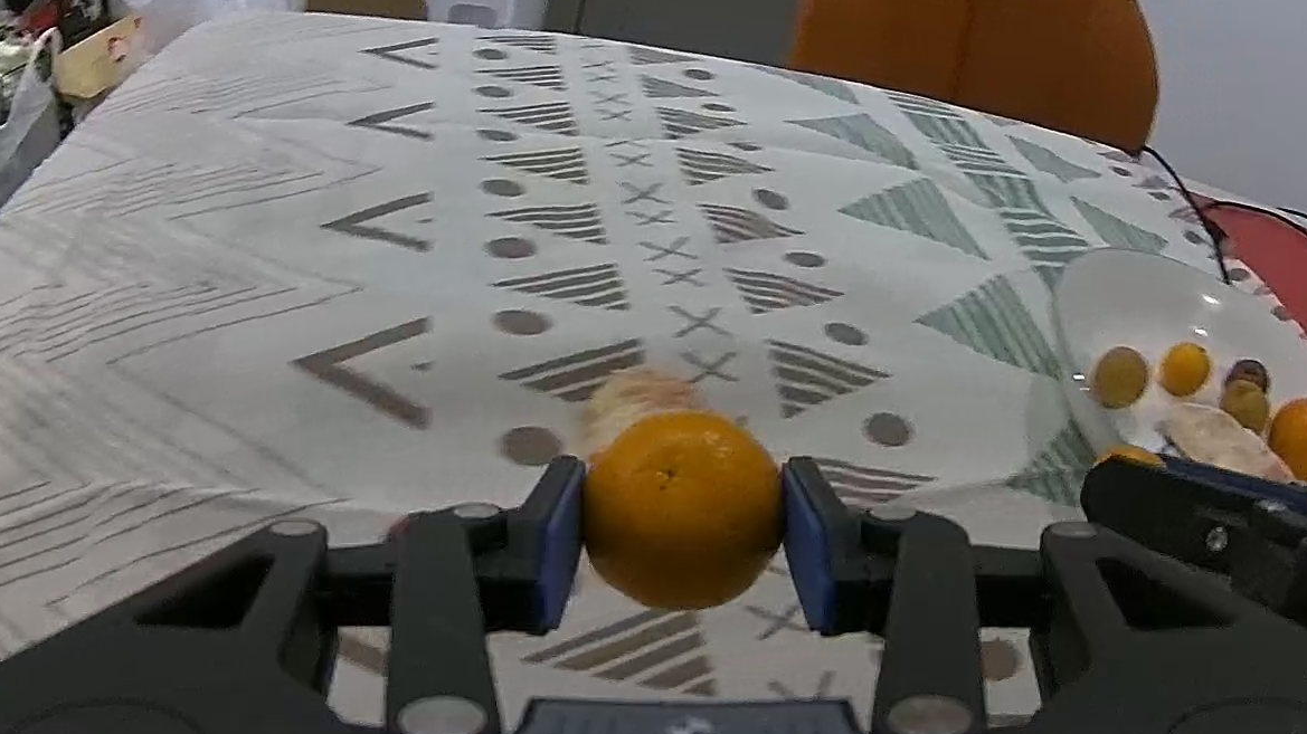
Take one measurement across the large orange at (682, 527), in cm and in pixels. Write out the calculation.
Real size ≈ 3.3 cm
Edge pixels: (682, 410), (682, 608)
Apparent size = 608 - 410 = 198 px
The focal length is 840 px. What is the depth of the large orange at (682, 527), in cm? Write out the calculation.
Depth = focal length × real size / apparent size = 840 × 3.3 / 198 = 14.0 cm
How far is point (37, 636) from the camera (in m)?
0.143
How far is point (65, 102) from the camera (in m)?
1.240
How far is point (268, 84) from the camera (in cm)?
37.5
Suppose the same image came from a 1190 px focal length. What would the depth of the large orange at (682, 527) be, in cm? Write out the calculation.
Depth = focal length × real size / apparent size = 1190 × 3.3 / 198 = 19.8 cm
